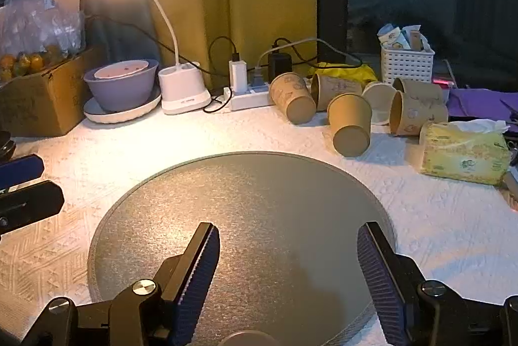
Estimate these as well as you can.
Q: Which of the brown paper cup at pixel 348,110 or the desk lamp at pixel 182,85 would come nearer the other if slid leftward in the camera's view? Return JSON.
A: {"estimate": "the brown paper cup"}
Q: Which side of the brown paper cup at pixel 348,110 would I tap, right or left as seen in the image, to move it farther from the desk lamp at pixel 182,85? Return JSON.
A: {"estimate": "left"}
Q: Poking the white basket at pixel 415,65 so it moves away from the image's vertical centre line: right or left side? Return JSON.
A: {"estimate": "left"}
Q: Suppose another picture is butted against this photo's right edge. Is the white basket at pixel 415,65 nearer that shared border than the opposite edge? Return JSON.
A: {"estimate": "yes"}
